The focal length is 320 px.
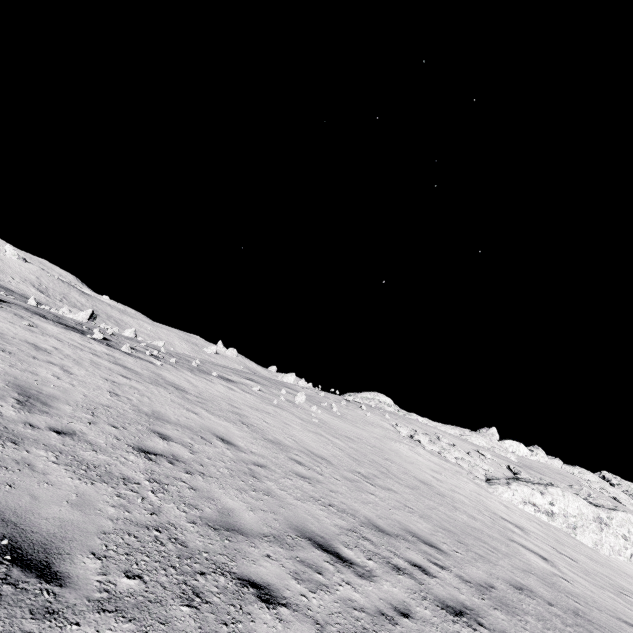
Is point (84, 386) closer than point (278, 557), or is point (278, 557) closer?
point (278, 557)

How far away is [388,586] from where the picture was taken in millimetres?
5024

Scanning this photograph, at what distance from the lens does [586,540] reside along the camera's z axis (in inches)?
709

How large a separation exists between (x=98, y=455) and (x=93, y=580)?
8.34 ft

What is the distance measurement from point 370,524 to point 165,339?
8023 cm

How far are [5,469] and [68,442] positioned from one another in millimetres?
1255

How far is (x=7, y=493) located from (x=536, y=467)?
1805 inches

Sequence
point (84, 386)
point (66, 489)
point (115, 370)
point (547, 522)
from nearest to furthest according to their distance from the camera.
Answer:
point (66, 489)
point (84, 386)
point (115, 370)
point (547, 522)

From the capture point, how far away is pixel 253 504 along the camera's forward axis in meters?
5.63

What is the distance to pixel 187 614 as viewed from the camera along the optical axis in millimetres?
2882

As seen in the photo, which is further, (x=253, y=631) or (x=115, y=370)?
(x=115, y=370)

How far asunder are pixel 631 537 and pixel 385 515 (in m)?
21.3

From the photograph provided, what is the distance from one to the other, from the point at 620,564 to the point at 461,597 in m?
20.0

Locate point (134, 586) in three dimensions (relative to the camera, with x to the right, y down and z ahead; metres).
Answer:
(-1.66, 2.48, 2.91)

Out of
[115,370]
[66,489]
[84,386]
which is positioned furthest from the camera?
[115,370]

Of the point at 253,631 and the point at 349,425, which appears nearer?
the point at 253,631

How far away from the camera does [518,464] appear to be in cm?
3141

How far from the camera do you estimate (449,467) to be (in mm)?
20122

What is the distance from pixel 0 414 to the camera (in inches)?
188

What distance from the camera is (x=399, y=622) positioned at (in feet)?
14.0

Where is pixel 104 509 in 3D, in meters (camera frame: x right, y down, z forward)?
(-2.50, 2.29, 3.76)

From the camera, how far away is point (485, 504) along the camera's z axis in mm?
16013

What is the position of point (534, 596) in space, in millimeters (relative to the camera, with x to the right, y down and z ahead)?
(5300, 6830, 7752)
